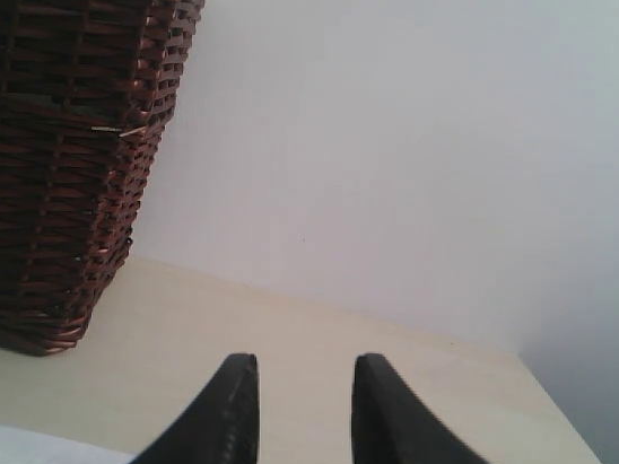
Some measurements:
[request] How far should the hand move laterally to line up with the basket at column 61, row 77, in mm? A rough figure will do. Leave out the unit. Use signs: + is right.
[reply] -162
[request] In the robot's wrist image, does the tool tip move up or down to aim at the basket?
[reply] up
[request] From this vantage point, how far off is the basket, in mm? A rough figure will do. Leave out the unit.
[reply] 385
